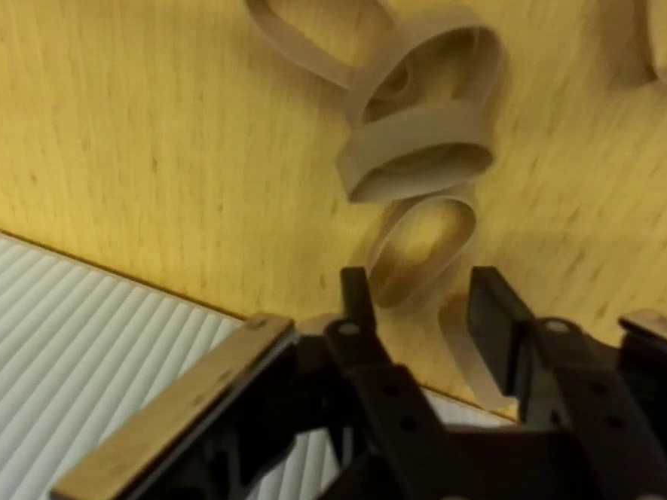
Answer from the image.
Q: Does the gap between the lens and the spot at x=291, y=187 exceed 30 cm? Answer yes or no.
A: No.
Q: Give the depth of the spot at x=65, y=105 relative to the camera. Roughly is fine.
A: Around 19 cm.
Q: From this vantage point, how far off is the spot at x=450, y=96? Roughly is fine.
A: Around 16 cm.
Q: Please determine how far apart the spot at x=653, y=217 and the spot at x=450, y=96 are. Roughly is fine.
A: Around 8 cm.
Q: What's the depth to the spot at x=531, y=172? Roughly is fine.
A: Around 17 cm.
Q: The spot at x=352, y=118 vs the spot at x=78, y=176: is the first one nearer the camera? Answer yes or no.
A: Yes.
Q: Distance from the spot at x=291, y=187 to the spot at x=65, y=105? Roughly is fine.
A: Around 8 cm.
